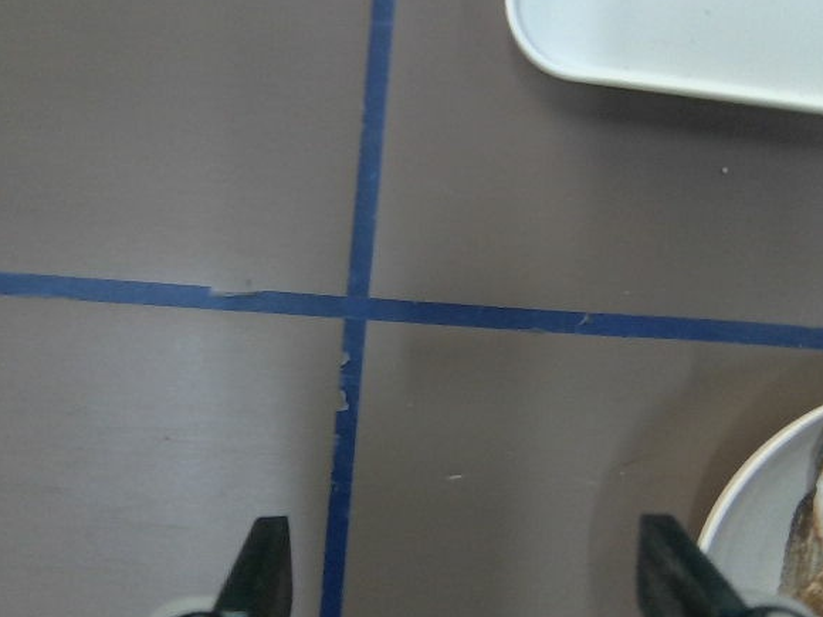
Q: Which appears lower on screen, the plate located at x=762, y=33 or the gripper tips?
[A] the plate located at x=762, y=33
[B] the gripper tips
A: B
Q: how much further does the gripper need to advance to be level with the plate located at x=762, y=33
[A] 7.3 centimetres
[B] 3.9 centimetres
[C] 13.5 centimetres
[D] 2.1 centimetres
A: C
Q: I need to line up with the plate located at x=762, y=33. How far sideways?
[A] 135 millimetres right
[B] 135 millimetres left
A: A
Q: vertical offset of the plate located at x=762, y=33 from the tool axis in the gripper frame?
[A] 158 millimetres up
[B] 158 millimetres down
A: A
